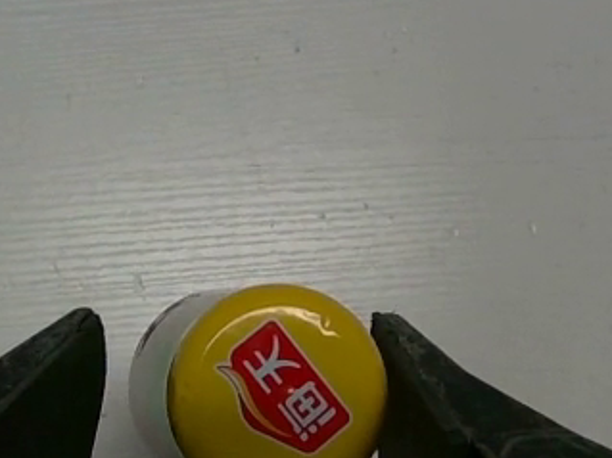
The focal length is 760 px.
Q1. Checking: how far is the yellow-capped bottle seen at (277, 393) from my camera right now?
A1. Approx. 10.6 cm.

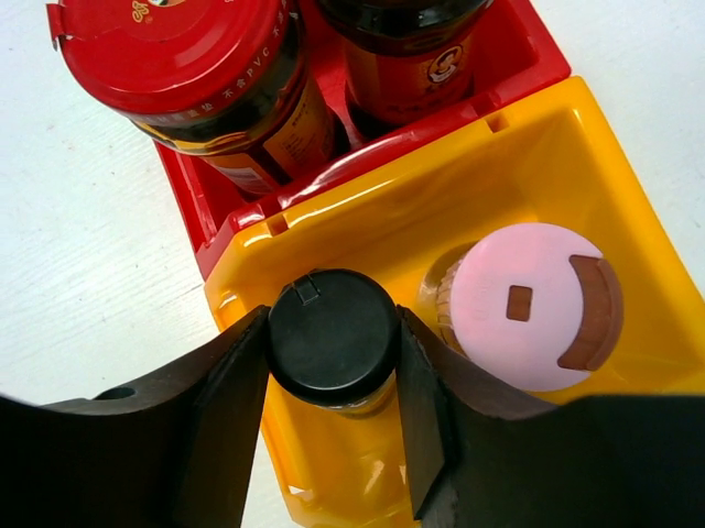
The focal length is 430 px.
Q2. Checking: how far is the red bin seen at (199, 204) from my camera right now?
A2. Approx. 20.9 cm.

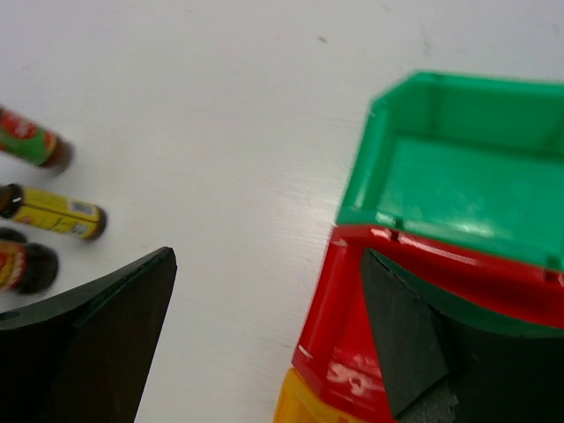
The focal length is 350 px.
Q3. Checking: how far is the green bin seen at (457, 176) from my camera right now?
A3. Approx. 30.1 cm.

